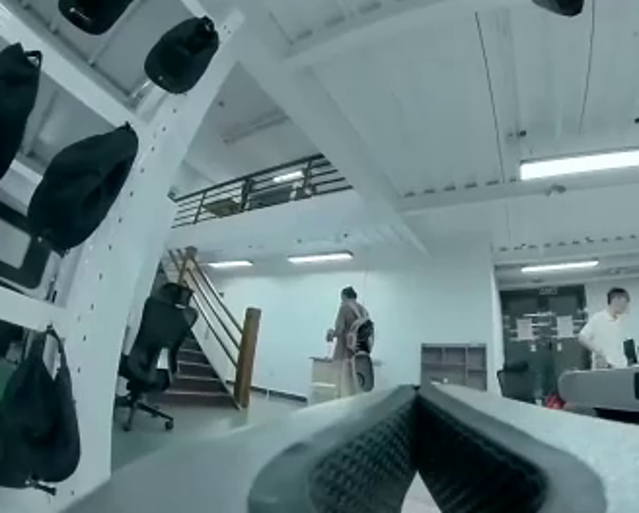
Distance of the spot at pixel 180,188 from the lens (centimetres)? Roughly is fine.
647 centimetres
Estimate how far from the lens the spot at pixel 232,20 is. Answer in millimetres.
836 millimetres
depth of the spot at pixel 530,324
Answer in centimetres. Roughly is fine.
423 centimetres
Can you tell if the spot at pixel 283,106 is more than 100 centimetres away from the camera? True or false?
true
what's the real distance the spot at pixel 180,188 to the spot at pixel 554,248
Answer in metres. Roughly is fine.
7.42 metres
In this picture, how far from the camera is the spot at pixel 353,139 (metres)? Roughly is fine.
2.49 metres
